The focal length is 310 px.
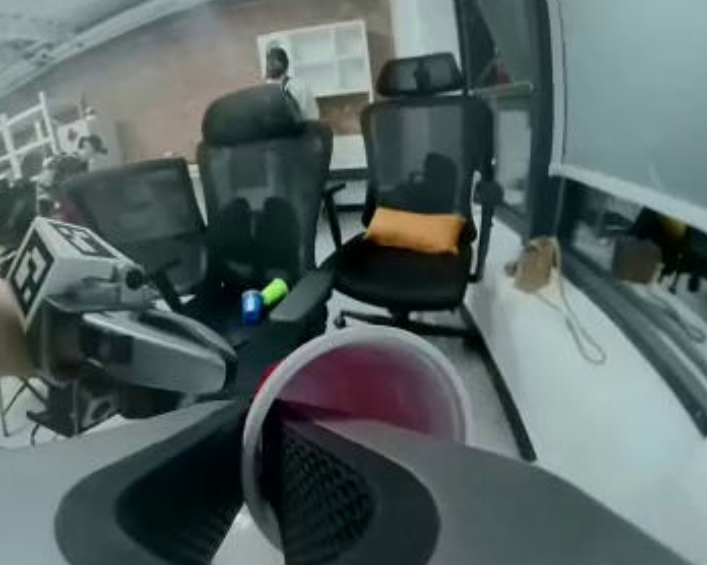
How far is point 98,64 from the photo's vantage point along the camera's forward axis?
2.184 meters

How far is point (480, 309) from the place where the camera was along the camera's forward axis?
4.525 feet

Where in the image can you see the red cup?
(354, 387)

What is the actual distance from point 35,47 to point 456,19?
4.128 metres

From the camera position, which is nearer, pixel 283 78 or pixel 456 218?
pixel 456 218

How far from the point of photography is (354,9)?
224.0cm

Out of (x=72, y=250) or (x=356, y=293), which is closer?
(x=72, y=250)

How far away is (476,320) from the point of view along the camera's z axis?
1.422 meters

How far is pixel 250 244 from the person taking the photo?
0.995m

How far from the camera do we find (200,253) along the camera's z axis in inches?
42.13

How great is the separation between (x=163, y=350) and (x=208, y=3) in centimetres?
356.9

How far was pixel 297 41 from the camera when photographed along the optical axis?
2.276 m

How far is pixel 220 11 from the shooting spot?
2139mm

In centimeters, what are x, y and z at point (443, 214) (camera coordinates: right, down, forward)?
(36.0, -26.0, 122.4)

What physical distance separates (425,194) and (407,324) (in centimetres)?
53.6

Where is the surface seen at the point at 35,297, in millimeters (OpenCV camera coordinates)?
(-219, 17, 145)

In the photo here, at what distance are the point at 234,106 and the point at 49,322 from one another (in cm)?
88.2
